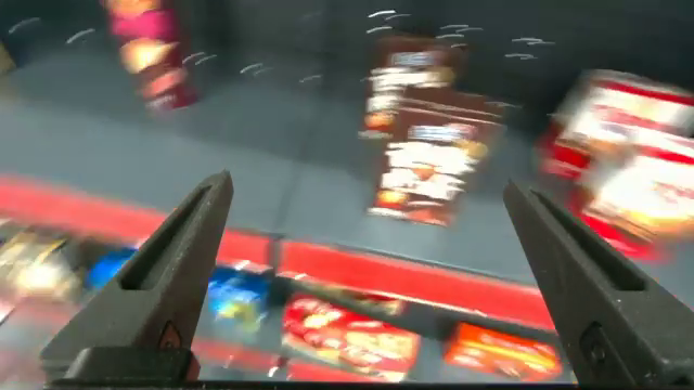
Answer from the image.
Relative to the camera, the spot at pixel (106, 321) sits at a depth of 2.7 inches.
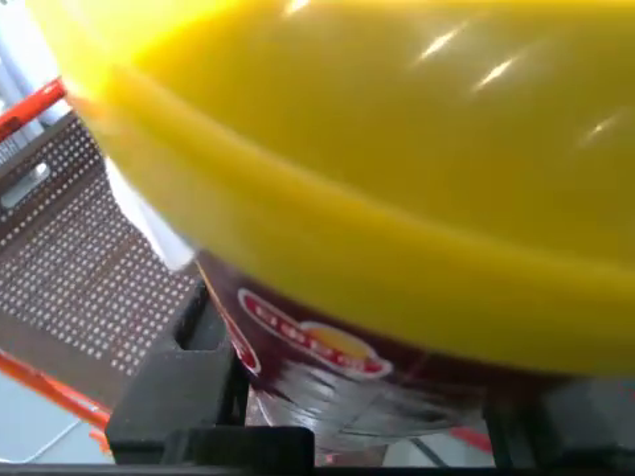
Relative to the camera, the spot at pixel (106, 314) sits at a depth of 19.6 inches.
